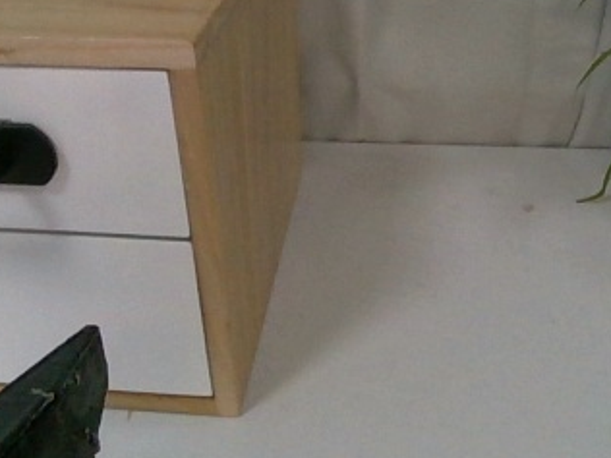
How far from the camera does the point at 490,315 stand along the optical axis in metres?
0.463

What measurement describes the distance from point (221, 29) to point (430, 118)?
31.8 cm

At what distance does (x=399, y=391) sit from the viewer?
1.367 feet

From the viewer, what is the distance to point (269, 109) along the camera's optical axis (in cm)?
44.9

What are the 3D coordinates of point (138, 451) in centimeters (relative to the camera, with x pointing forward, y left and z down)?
(39.0, 8.2, 10.9)

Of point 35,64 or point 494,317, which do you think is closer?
point 35,64

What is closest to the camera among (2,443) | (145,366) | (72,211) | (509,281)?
(2,443)

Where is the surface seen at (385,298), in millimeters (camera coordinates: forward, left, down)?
(479, -50, 43)

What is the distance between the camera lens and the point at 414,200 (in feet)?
1.847

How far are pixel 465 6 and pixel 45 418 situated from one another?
514 millimetres

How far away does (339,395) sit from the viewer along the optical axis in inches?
16.35

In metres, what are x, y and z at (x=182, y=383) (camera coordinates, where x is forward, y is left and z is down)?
(0.393, 0.061, 0.077)

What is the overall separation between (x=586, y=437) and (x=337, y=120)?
12.72 inches

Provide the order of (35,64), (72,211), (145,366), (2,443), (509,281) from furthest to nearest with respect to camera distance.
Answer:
(509,281) > (145,366) > (72,211) > (35,64) > (2,443)

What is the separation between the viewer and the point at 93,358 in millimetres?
100

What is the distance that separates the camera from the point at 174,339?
37.4 centimetres

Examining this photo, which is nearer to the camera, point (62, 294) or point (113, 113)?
point (113, 113)

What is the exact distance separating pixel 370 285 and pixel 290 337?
0.068 meters

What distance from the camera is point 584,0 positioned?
1.723 ft

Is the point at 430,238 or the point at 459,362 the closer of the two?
the point at 459,362

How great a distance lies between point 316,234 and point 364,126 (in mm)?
128

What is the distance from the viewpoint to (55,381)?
0.089 m

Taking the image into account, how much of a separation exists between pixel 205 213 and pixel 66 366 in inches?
9.27
